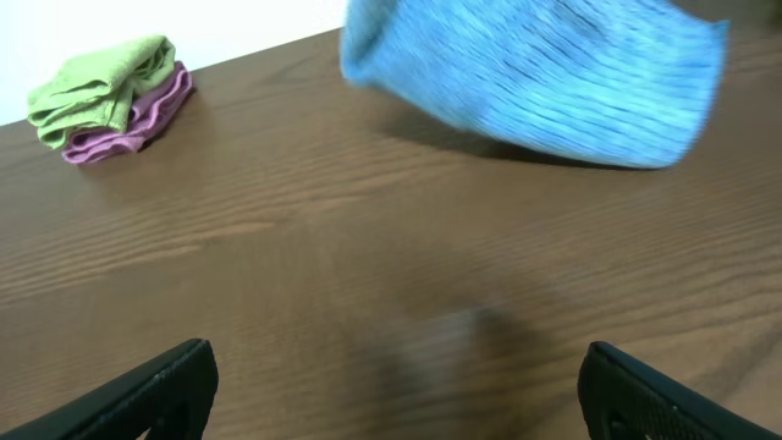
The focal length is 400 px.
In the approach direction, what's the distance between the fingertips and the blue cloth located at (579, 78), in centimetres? 20.1 centimetres
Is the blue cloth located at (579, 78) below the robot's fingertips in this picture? no
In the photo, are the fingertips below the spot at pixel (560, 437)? no
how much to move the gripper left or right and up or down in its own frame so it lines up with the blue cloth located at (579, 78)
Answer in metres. 0.122 metres right, 0.042 metres up
